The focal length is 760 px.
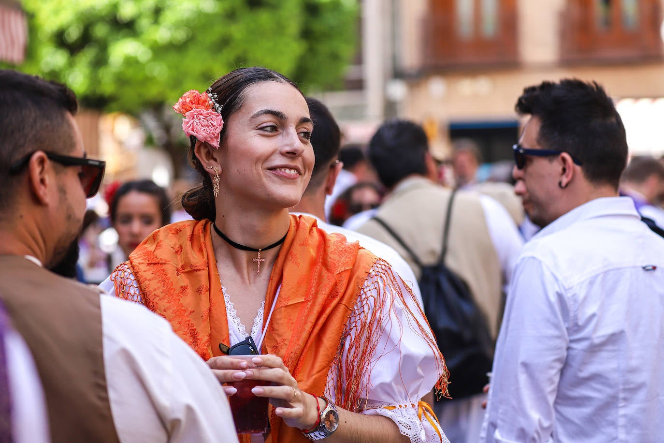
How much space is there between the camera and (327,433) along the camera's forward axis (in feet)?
6.98

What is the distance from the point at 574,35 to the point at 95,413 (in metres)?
21.6

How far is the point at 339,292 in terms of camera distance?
7.64 ft

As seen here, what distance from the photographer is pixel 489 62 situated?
21.6 meters

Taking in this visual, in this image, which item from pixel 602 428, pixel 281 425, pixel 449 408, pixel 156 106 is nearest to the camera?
pixel 281 425

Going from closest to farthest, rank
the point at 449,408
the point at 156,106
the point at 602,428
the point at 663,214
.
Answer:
the point at 602,428
the point at 449,408
the point at 663,214
the point at 156,106

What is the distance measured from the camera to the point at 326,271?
7.84ft

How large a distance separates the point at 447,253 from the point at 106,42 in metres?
13.4

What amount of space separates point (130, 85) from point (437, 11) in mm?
10040

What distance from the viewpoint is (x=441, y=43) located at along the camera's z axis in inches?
861

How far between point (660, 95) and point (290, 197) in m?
20.9

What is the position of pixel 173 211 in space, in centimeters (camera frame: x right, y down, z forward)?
(-184, -11, 879)

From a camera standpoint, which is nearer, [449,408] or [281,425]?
[281,425]

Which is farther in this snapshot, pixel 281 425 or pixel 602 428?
pixel 602 428

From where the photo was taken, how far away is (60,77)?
15.6 meters

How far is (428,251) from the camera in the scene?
3959 millimetres

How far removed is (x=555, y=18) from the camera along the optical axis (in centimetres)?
2128

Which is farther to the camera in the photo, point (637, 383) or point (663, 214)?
point (663, 214)

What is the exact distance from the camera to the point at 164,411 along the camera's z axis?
1.59 m

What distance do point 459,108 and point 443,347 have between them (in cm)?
1918

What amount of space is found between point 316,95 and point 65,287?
20538 millimetres

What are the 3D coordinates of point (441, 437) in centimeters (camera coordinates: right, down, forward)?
(34, 68, 237)

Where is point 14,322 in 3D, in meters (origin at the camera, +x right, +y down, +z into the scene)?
(-0.63, 0.20, 1.50)
